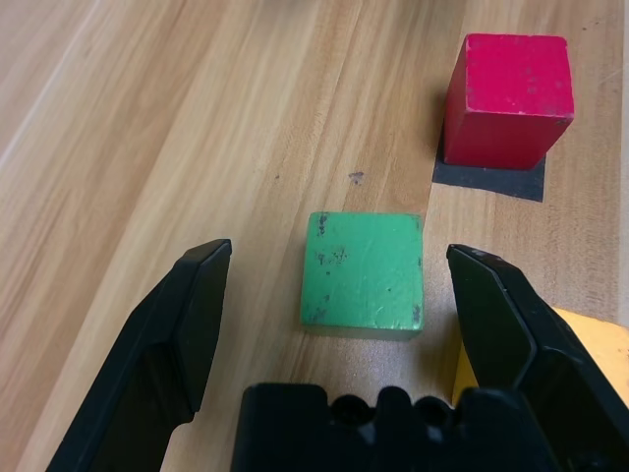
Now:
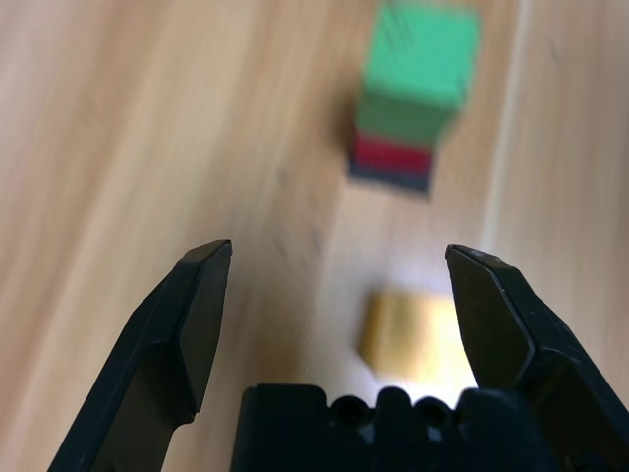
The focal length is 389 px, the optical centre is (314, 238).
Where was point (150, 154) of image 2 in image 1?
[202, 153]
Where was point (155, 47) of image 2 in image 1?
[213, 47]
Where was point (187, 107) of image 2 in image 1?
[245, 104]
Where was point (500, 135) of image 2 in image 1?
[625, 125]
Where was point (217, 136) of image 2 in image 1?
[279, 133]
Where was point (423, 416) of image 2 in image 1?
on the gripper
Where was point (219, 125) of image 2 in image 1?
[281, 121]
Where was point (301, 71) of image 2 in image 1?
[374, 65]
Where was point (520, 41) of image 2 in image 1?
out of view
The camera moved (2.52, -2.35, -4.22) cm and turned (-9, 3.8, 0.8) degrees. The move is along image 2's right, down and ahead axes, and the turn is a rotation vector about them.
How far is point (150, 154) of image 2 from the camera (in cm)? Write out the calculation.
Match in image 1: (202, 153)
Lens distortion: small
With the camera's turn undone = (202, 153) rotated by (9, -3.8, -0.8) degrees = (165, 85)
Shift in y = 85 - 154 = -69 px
Pixels from centre = 85 - 238 = -153 px
Depth = (focal length * move down - pixels from centre * move ahead) / shift = (389 * (-2.35) - (-153) * (-4.22)) / (-69) = (-914.15 - 645.66) / (-69) = -1559.81 / (-69) = 22.6 cm
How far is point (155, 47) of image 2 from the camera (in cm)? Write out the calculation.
Match in image 1: (213, 47)
Lens distortion: small
With the camera's turn undone = (213, 47) rotated by (9, -3.8, -0.8) degrees = (170, -39)
Shift in y = -39 - 47 = -86 px
Pixels from centre = -39 - 238 = -277 px
Depth = (focal length * move down - pixels from centre * move ahead) / shift = (389 * (-2.35) - (-277) * (-4.22)) / (-86) = (-914.15 - 1168.94) / (-86) = -2083.09 / (-86) = 24.2 cm
